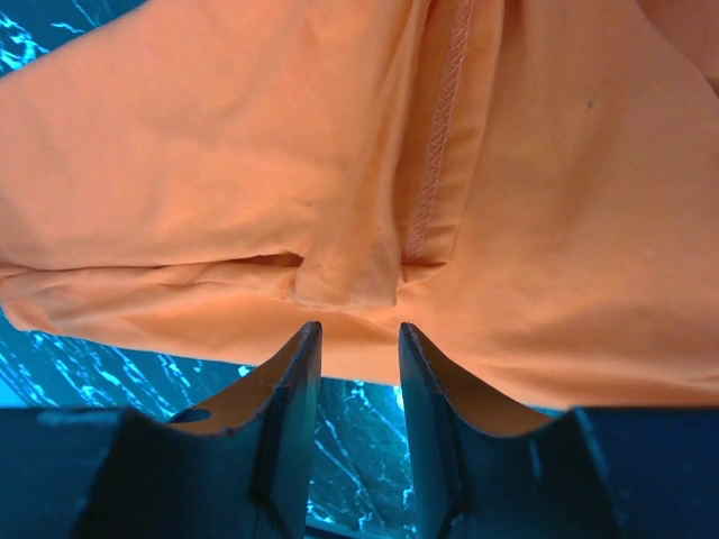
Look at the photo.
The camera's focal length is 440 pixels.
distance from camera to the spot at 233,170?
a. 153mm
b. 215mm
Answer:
b
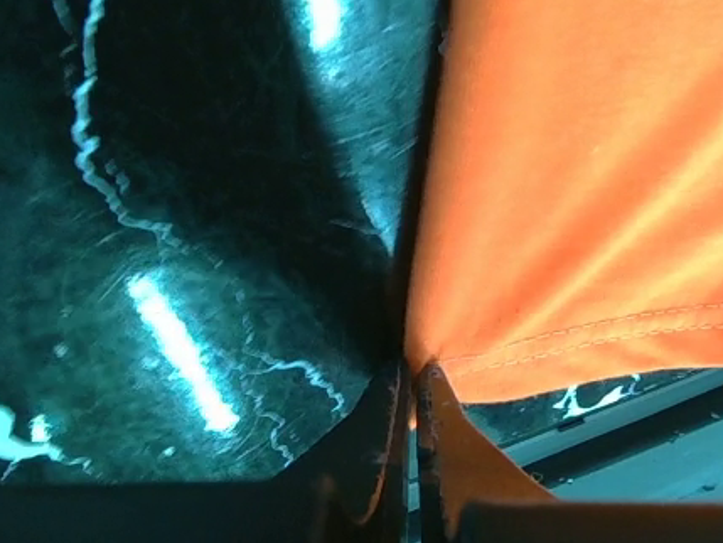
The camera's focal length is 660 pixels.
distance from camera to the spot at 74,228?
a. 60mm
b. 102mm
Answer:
b
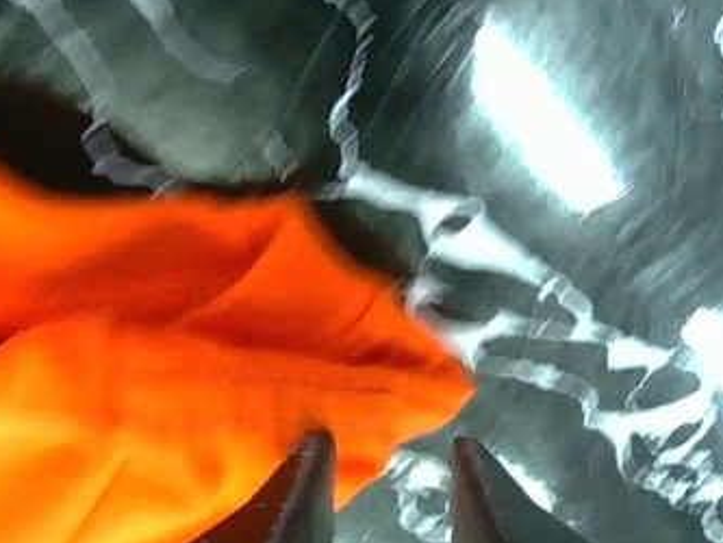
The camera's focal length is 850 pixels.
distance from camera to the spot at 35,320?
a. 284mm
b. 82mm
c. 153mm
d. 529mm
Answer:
c
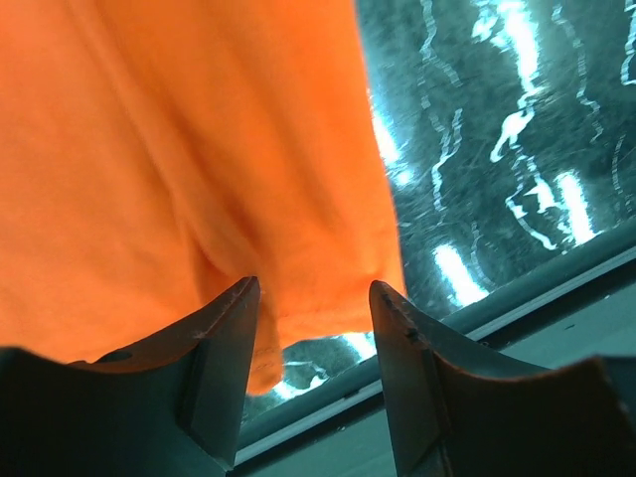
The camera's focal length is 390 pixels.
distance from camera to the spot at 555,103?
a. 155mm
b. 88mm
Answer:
a
